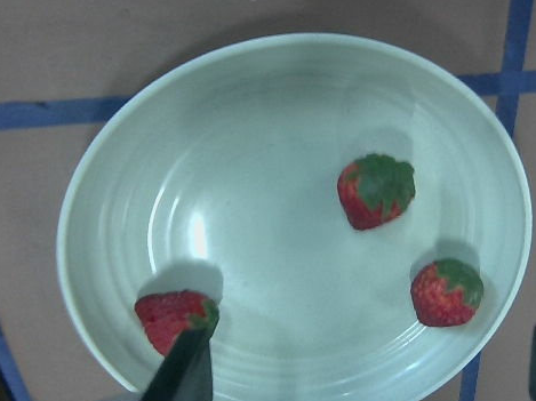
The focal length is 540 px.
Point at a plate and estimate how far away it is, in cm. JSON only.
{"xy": [201, 189], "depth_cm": 22.1}
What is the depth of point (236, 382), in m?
0.27
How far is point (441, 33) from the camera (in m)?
0.21
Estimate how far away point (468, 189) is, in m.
0.24
